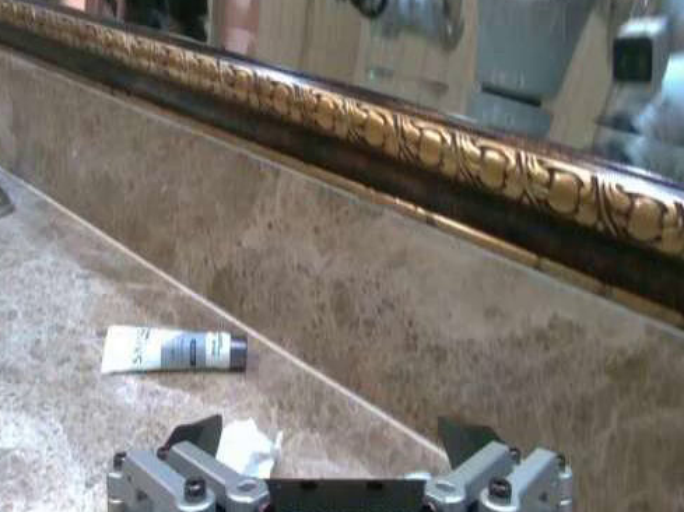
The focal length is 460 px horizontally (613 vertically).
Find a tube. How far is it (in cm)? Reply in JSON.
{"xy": [174, 351], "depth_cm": 36.8}
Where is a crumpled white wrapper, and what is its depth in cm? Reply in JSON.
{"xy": [248, 445], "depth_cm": 31.5}
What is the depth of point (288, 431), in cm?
33.9
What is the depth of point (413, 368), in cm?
33.8
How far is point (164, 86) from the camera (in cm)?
41.1
